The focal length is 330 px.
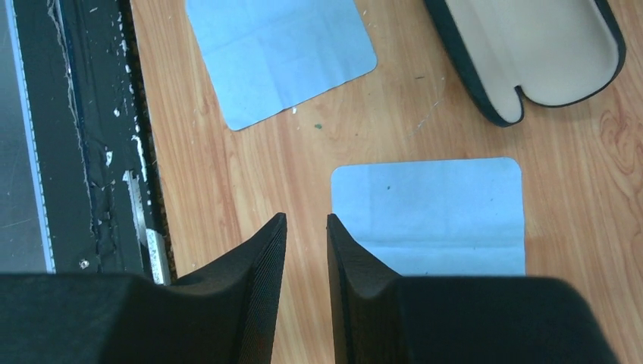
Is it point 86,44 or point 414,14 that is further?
point 86,44

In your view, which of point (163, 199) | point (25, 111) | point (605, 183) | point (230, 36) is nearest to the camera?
point (605, 183)

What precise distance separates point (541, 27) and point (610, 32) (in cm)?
5.2

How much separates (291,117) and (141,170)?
15.3 cm

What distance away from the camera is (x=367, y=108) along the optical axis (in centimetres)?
26.2

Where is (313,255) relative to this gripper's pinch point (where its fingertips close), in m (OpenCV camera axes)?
(0.002, 0.043, 0.121)

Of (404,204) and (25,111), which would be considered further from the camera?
(25,111)

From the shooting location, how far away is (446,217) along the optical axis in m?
0.248

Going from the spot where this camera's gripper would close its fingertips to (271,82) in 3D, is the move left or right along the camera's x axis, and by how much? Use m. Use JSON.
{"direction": "left", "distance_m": 0.034}

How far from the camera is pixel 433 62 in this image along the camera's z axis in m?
0.251

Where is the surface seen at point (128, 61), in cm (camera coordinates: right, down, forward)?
(-18.3, -11.4, 31.0)

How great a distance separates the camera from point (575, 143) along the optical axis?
231 mm

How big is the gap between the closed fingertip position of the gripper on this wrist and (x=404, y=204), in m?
0.128

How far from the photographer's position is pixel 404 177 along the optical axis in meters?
0.255

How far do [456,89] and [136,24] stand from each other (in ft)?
0.968

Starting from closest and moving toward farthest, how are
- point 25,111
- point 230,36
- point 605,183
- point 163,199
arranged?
1. point 605,183
2. point 230,36
3. point 163,199
4. point 25,111

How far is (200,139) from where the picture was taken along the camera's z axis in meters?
0.292

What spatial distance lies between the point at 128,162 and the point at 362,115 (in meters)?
0.223

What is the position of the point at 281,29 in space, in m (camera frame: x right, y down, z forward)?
(-0.031, -0.128, 0.276)

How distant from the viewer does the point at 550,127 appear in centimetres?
23.4

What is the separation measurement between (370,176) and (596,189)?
15.9 cm

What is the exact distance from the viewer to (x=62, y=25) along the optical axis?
31.9 centimetres

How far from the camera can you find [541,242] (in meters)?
0.235

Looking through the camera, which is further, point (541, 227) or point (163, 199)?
point (163, 199)

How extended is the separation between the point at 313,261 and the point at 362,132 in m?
0.113

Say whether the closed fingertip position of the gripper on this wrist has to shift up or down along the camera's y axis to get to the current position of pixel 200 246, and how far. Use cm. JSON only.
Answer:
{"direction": "down", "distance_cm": 3.9}

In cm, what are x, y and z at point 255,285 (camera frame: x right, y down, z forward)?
(-1.6, 2.6, 8.1)
